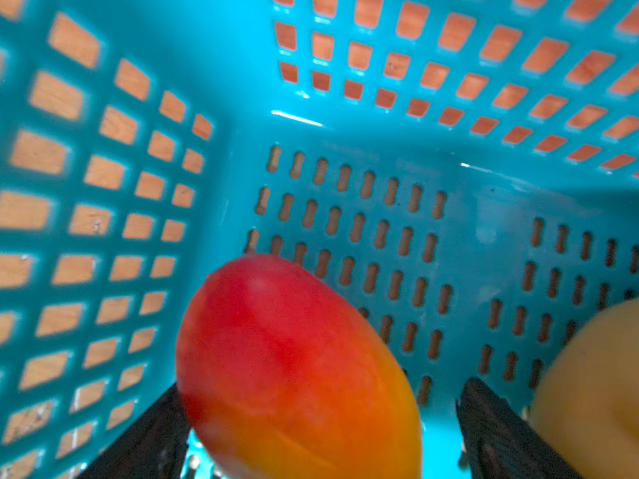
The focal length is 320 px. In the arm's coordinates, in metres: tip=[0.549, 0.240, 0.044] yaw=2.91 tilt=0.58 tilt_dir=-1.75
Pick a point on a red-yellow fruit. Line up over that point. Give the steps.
Red-yellow fruit: pixel (302, 411)
Going straight down, the gripper lands at: (323, 395)
Gap right in the image ≈ -0.005 m
Gap up in the image ≈ 0.004 m
Image right, in the arm's axes = (cos(yaw), sin(yaw)) = (cos(2.91), sin(2.91)) = (-0.973, 0.230)
Image up, in the arm's axes = (-sin(yaw), cos(yaw)) = (-0.230, -0.973)
Move = gap right × image right + gap up × image up = -0.005 × (-0.973, 0.230) + 0.004 × (-0.230, -0.973) = (0.004, -0.005) m
Target = tip + move = (0.549, 0.240) + (0.004, -0.005) = (0.553, 0.235) m
Distance to move = √(0.004² + (-0.005)²) = 0.006 m
Lined up to begin with (within 0.02 m)? 0.006 < 0.02, so yes
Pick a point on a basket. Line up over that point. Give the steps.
Basket: pixel (493, 129)
Going straight down, the gripper lands at: (323, 395)
Gap right in the image ≈ 0.053 m
Gap up in the image ≈ 0.075 m
Image right, in the arm's axes = (cos(yaw), sin(yaw)) = (cos(2.91), sin(2.91)) = (-0.973, 0.230)
Image up, in the arm's axes = (-sin(yaw), cos(yaw)) = (-0.230, -0.973)
Move = gap right × image right + gap up × image up = 0.053 × (-0.973, 0.230) + 0.075 × (-0.230, -0.973) = (-0.069, -0.061) m
Target = tip + move = (0.549, 0.240) + (-0.069, -0.061) = (0.480, 0.179) m
Distance to move = √((-0.069)² + (-0.061)²) = 0.092 m
Lined up to begin with (within 0.02 m)? 0.092 ≥ 0.02, so no
